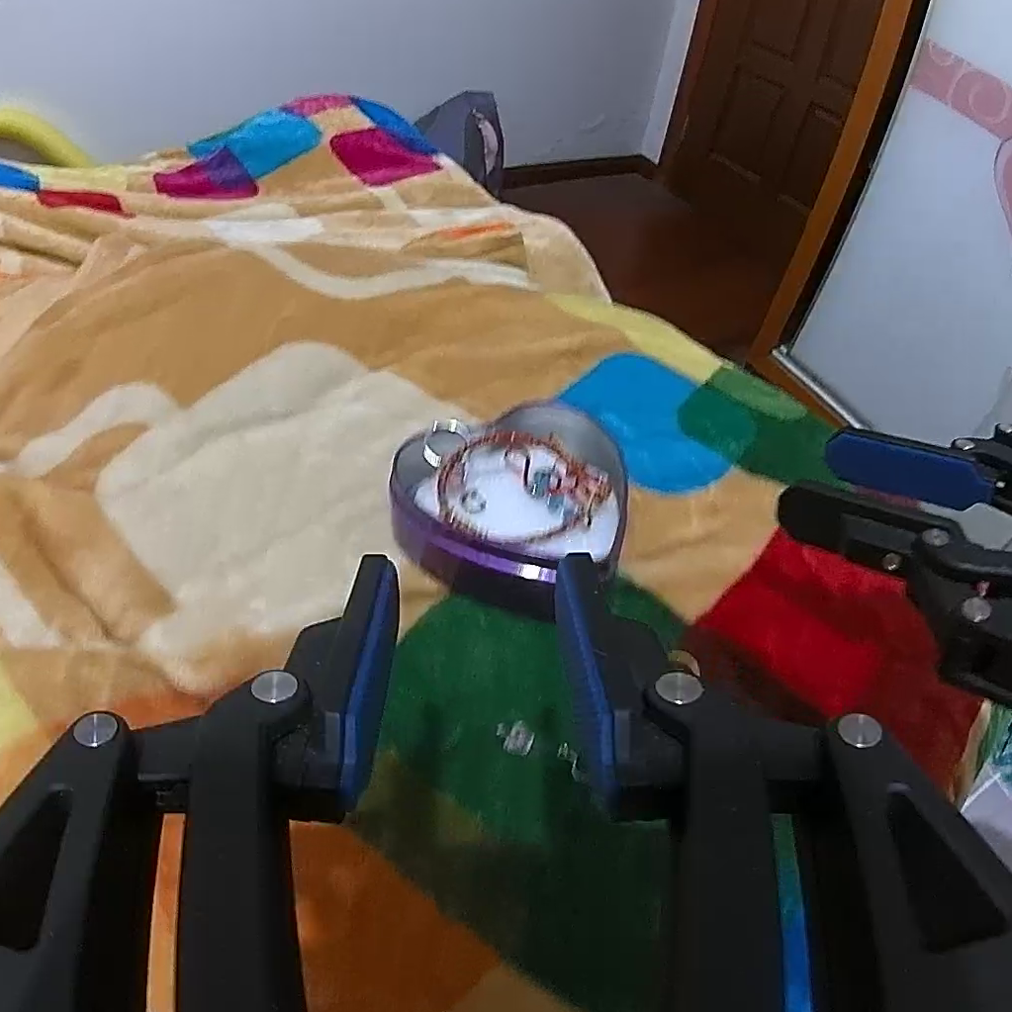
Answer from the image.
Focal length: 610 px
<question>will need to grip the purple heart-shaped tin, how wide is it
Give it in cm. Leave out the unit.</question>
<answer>9.5</answer>
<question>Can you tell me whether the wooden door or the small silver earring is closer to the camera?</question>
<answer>small silver earring</answer>
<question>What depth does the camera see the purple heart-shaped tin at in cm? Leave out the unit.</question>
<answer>25.8</answer>
